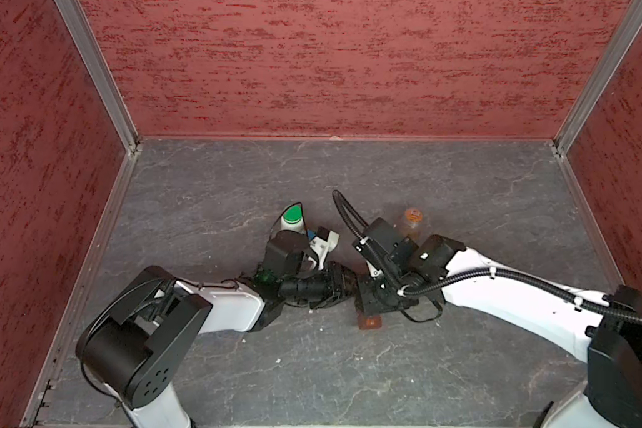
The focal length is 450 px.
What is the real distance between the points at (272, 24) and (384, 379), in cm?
76.8
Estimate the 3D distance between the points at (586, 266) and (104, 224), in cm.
114.0
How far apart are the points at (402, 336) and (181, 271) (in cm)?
49.0
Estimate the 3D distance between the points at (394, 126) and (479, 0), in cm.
39.4
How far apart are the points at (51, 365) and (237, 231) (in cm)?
45.4
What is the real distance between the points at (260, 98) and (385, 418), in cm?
78.3
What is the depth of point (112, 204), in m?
1.169
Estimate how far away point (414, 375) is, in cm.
85.5
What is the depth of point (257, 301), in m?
0.672
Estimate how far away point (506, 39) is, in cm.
102.6
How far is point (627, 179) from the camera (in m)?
1.022
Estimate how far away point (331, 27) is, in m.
0.999
